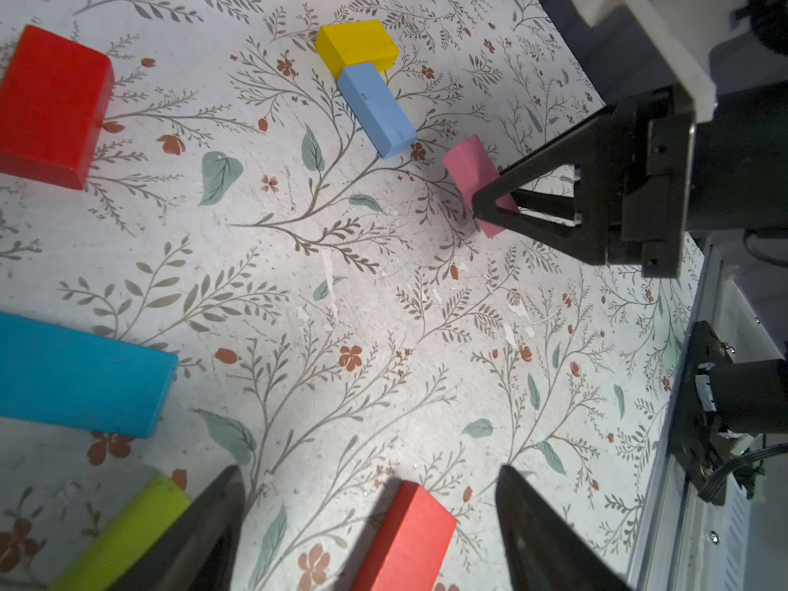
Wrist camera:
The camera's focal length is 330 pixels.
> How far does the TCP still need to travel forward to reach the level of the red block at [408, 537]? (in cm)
2.6
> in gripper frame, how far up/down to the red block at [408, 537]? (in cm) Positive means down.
7.3
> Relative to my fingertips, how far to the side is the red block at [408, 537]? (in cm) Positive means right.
1.8
